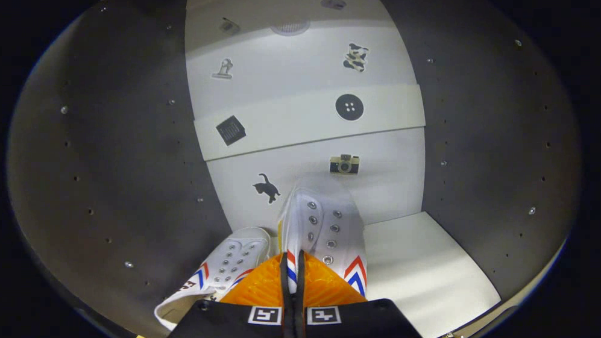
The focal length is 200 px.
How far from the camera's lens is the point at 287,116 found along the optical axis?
0.26 metres

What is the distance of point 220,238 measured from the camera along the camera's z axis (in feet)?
0.87

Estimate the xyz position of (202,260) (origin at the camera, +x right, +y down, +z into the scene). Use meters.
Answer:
(-0.124, 0.132, 0.203)

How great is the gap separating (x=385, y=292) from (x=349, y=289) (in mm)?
118

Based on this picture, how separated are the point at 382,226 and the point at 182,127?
1.092 feet

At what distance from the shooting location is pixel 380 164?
0.27 meters

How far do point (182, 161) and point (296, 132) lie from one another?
0.16m

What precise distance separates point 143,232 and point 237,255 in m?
0.12

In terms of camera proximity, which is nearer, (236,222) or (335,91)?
(335,91)

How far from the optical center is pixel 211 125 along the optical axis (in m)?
0.26

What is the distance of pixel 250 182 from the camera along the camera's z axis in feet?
0.92

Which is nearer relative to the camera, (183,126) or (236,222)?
(183,126)

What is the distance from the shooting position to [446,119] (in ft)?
0.62

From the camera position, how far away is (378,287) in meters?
0.16

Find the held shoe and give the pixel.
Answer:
[324, 223]

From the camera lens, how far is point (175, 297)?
12.0cm

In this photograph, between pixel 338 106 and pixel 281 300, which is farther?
pixel 338 106

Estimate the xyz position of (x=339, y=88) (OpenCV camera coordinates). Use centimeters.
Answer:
(5.2, -12.5, 24.3)
